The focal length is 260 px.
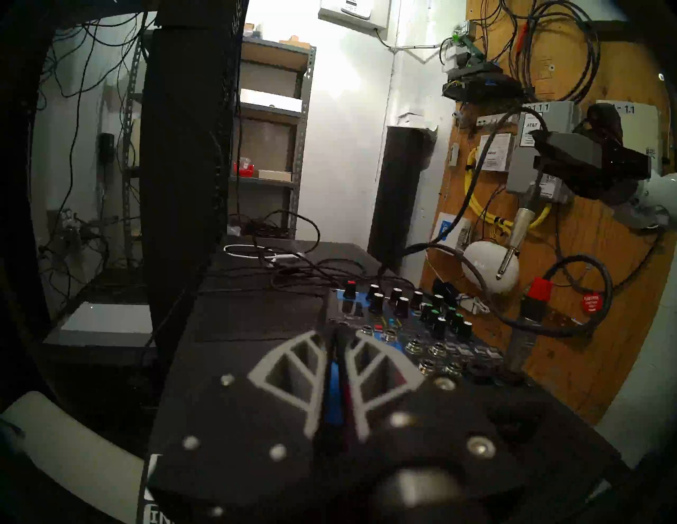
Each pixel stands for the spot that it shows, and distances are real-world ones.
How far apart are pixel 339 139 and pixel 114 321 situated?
5.366 feet

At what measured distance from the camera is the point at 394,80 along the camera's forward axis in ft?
5.637

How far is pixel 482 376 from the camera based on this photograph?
0.473 feet

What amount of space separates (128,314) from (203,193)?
1.819ft

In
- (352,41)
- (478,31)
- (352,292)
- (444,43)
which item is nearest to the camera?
(352,292)

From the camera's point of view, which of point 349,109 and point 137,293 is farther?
point 349,109

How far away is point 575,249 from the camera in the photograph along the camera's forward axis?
0.842 meters

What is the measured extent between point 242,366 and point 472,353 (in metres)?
0.180

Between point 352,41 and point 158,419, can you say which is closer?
point 158,419

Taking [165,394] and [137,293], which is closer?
[165,394]

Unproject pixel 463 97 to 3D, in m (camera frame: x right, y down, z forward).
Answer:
(0.642, -0.832, 1.194)

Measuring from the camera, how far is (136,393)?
0.597 metres

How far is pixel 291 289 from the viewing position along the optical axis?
353 mm

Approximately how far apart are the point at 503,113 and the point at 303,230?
137.6 centimetres

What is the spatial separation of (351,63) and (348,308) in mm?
1941

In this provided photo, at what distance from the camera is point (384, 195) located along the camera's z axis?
1775 mm

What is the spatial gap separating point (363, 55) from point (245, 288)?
1.968 m

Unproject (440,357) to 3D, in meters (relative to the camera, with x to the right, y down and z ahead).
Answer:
(0.069, 0.065, 0.167)

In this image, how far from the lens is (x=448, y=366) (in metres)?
0.148

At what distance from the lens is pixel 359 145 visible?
71.06 inches

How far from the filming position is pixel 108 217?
1370 mm

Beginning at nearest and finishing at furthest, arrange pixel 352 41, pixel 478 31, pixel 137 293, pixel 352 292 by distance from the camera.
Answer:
pixel 352 292 < pixel 137 293 < pixel 478 31 < pixel 352 41

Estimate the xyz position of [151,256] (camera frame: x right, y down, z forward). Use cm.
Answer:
(-35.6, -0.7, 45.8)
